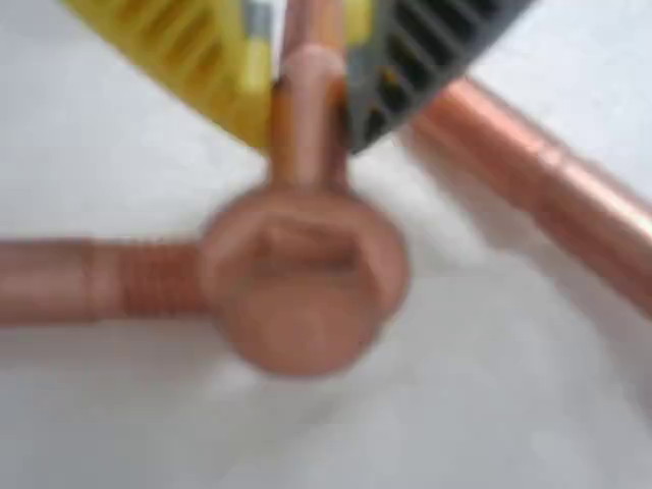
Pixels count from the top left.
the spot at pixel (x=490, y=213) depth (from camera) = 12.4 cm
